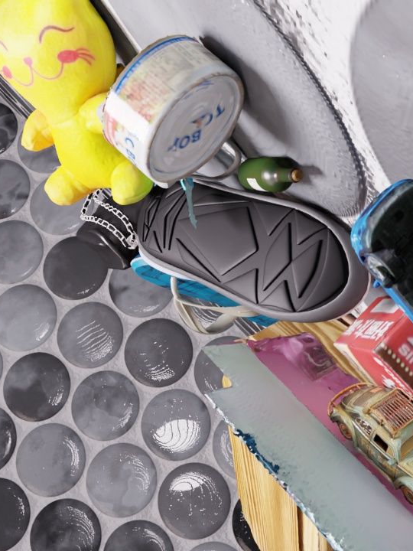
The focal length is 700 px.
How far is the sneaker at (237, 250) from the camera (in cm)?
62.1
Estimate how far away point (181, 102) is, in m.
0.419
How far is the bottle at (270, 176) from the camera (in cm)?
50.4
